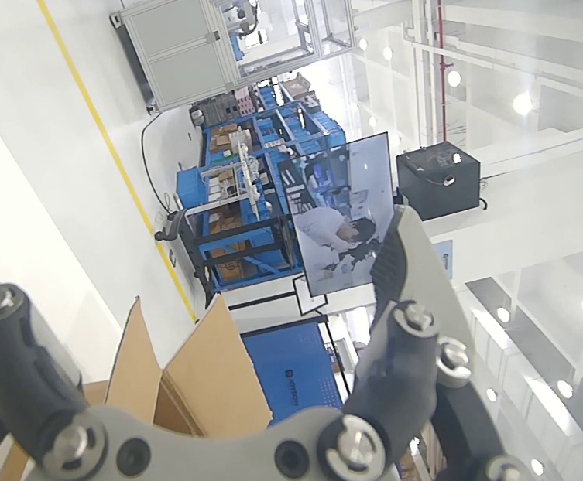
The range from the camera to the point at (71, 17) is 2.0 m.
The depth at the point at (206, 254) is 3.6 m.
The point at (170, 275) sits 2.8 m from the camera.
